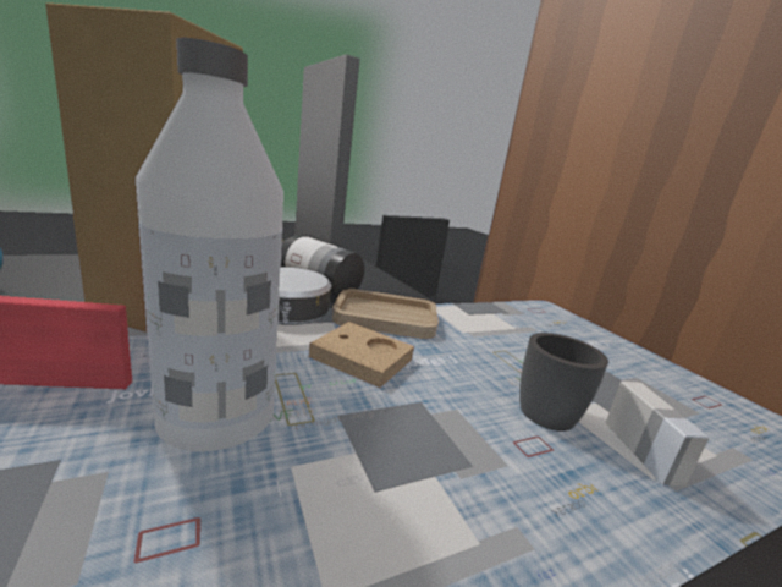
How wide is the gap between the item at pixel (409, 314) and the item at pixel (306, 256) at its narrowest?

0.2 inches.

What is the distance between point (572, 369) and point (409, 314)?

8.0 inches.

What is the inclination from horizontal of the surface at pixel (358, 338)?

0 degrees.

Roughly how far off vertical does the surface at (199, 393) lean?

0 degrees.

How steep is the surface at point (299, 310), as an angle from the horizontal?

90 degrees.

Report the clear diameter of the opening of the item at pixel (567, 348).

1.7 inches.

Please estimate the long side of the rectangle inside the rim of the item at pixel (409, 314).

3.9 inches.

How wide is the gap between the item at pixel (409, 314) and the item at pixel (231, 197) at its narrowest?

5.1 inches.

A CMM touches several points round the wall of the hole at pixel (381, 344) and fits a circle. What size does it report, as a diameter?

1.1 inches.

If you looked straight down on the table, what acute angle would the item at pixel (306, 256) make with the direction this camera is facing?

57 degrees.

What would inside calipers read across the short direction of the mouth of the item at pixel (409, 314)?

2.6 inches.

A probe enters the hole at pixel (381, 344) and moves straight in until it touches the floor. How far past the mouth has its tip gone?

0.2 inches.

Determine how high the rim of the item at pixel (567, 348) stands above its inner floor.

2.0 inches.

